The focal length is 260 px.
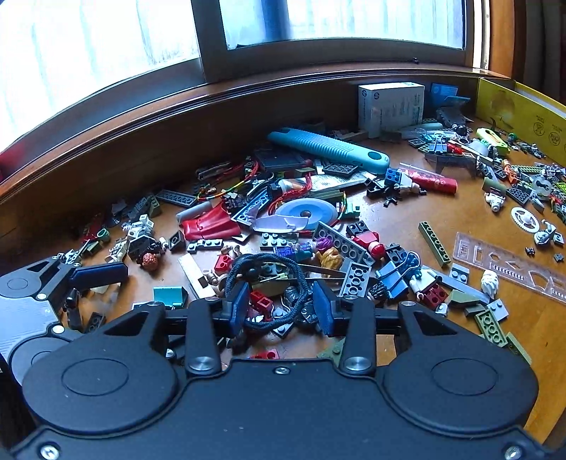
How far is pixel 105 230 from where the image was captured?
24.8cm

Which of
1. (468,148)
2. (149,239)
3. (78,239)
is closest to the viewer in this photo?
(149,239)

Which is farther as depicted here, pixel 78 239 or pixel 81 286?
pixel 78 239

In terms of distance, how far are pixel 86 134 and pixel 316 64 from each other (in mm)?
382

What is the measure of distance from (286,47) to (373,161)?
253 millimetres

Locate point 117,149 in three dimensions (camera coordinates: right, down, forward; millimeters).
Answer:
(-198, -87, 266)

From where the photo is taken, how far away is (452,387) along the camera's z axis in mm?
39

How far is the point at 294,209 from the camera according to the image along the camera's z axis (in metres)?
0.232

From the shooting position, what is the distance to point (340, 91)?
337 mm

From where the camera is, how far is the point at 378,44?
41.0 centimetres

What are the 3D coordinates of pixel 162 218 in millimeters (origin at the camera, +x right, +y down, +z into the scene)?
(-131, -3, 270)

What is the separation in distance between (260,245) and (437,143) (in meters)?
0.286

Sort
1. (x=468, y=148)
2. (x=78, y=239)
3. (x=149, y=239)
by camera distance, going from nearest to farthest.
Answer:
(x=149, y=239)
(x=78, y=239)
(x=468, y=148)

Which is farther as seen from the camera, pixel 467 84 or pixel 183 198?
pixel 467 84

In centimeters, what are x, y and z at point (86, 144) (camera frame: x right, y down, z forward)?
(-24.3, -9.6, 25.1)

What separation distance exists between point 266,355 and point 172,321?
0.270 ft

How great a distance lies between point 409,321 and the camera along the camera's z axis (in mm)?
72

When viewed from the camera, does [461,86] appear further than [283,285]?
Yes

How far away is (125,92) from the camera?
1.100 feet

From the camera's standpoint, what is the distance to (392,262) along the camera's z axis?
177 mm

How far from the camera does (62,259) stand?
8.05 inches

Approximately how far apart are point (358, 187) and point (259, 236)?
0.392 feet

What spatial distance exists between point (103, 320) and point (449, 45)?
2.888 feet
